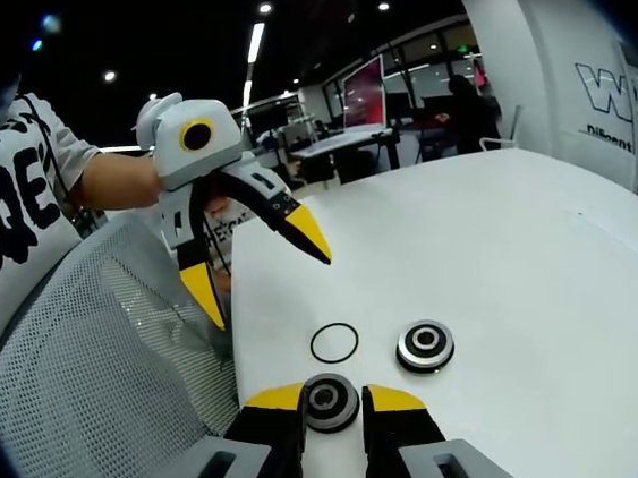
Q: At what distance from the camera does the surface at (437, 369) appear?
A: 132 mm
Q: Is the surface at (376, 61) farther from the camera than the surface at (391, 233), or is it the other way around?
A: the surface at (376, 61)
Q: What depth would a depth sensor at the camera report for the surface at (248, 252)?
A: 397 mm
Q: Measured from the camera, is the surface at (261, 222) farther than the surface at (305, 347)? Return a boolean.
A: true
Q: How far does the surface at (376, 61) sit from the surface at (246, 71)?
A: 3696 mm
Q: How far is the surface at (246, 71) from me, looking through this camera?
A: 3110 mm
